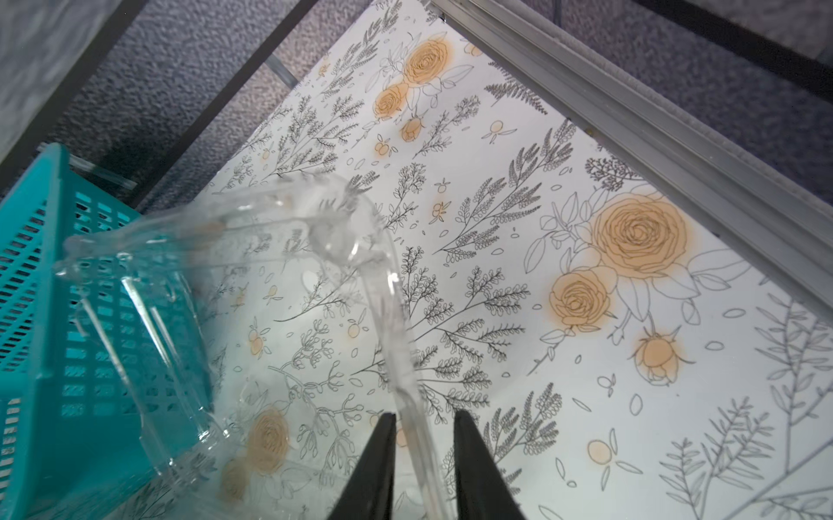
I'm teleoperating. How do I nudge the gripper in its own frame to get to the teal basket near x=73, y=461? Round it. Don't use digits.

Seven inches to the left; three inches down; one inch forward

